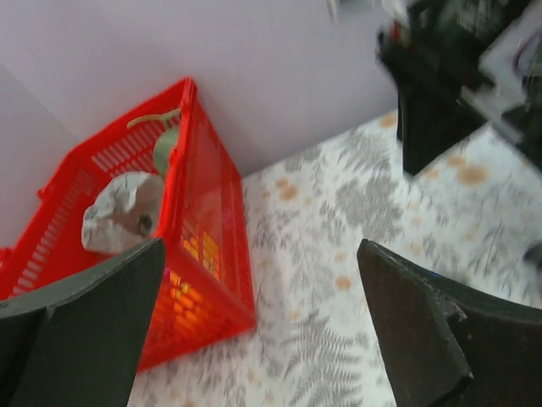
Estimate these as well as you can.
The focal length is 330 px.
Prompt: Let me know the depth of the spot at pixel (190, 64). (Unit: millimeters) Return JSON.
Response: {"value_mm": 625}

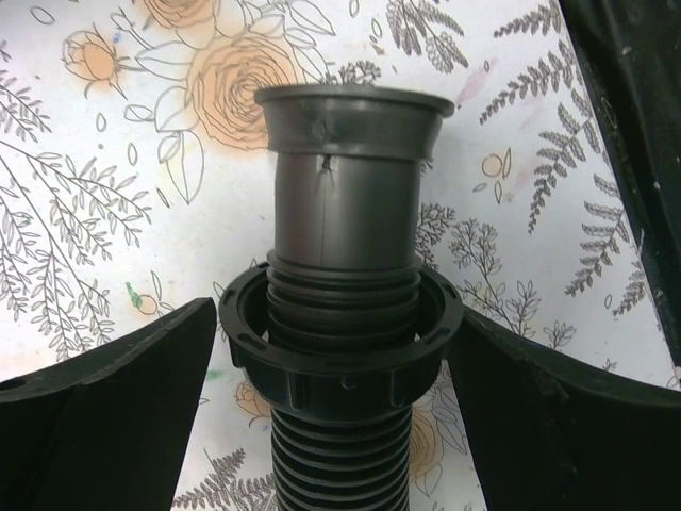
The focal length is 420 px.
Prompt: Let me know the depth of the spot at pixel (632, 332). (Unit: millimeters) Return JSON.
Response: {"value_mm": 157}

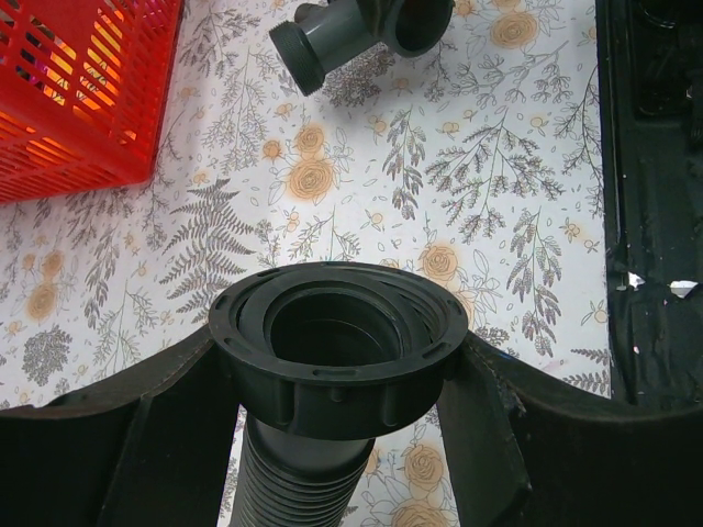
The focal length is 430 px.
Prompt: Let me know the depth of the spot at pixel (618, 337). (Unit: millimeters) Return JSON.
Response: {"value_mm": 283}

